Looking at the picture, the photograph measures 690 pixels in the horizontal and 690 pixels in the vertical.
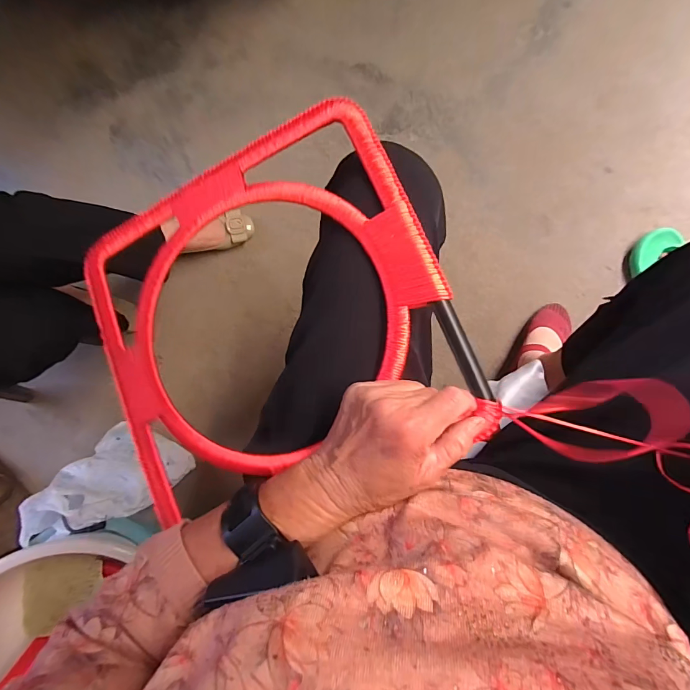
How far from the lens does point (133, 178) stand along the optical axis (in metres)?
0.978

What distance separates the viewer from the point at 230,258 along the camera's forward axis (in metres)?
0.894

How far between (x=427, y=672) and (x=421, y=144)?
0.959 m

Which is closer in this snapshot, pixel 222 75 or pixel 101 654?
pixel 101 654

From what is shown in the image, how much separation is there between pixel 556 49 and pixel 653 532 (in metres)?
1.068

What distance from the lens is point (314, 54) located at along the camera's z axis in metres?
0.930

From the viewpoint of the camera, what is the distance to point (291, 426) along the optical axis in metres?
0.337

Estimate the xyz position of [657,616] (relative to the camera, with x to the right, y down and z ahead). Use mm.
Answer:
(208, 180, 243)

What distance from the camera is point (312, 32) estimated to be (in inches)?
36.89

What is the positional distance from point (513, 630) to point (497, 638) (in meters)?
0.011

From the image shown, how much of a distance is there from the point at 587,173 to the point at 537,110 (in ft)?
0.642

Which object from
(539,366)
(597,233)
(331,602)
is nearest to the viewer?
(331,602)

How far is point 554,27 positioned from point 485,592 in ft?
3.952

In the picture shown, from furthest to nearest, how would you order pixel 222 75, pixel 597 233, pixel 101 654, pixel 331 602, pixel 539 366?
pixel 222 75
pixel 597 233
pixel 539 366
pixel 101 654
pixel 331 602

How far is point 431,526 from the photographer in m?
0.242

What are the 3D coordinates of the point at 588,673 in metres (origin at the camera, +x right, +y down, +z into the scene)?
(0.111, 0.150, 0.167)

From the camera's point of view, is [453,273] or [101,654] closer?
[101,654]

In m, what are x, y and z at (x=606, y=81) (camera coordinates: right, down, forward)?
(0.608, -0.613, 0.851)

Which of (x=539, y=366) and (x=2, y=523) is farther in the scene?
(x=2, y=523)

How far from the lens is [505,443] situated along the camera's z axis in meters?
0.400

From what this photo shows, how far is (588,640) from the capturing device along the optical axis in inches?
7.36

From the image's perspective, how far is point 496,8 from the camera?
2.897ft

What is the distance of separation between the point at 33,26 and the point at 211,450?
1463 millimetres
